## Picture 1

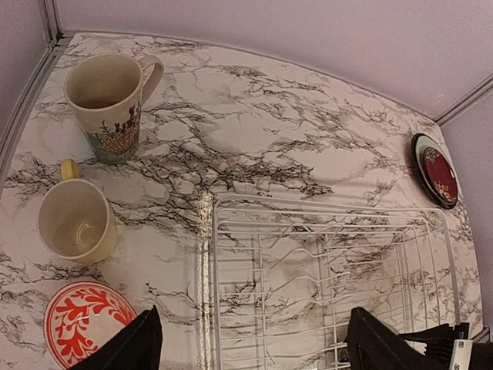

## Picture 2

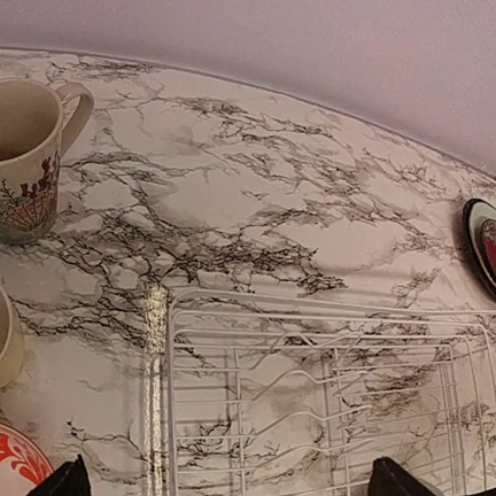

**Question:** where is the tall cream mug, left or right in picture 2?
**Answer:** left

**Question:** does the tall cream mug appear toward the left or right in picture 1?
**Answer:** left

